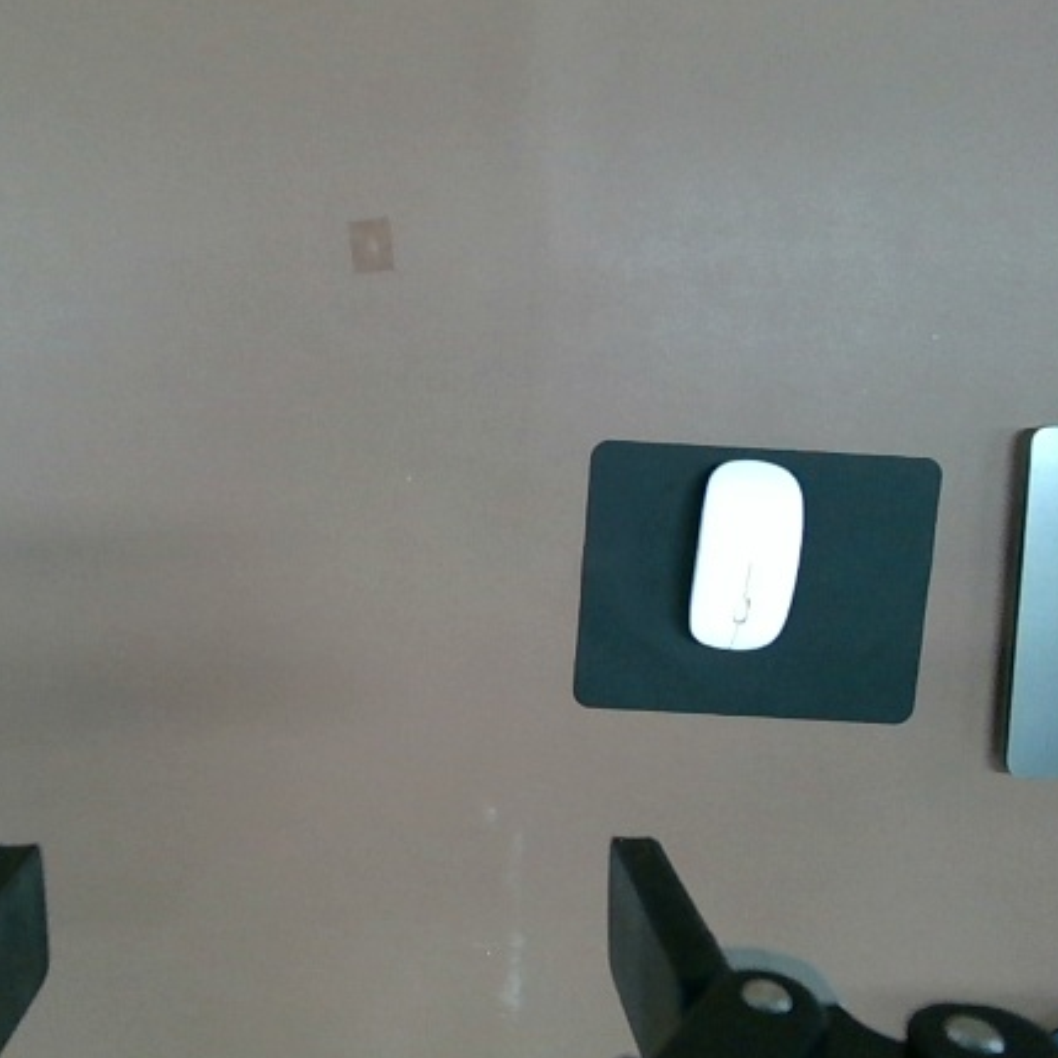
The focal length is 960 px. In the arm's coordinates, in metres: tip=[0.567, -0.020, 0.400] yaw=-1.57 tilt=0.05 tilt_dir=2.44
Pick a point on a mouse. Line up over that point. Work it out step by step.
Mouse: pixel (754, 510)
Going straight down, the gripper lands at: (398, 514)
Gap right in the picture ≈ 0.206 m
Gap up in the picture ≈ 0.001 m
Picture right, in the arm's axes = (cos(yaw), sin(yaw)) = (cos(-1.57), sin(-1.57)) = (0.001, -1.000)
Picture up, in the arm's axes = (-sin(yaw), cos(yaw)) = (1.000, 0.001)
Move = gap right × picture right + gap up × picture up = 0.206 × (0.001, -1.000) + 0.001 × (1.000, 0.001) = (0.001, -0.206) m
New position = tip + move = (0.567, -0.020) + (0.001, -0.206) = (0.568, -0.226) m
Distance to move = √(0.001² + (-0.206)²) = 0.206 m
Lined up before moving (within 0.02 m)? 0.206 ≥ 0.02, so no
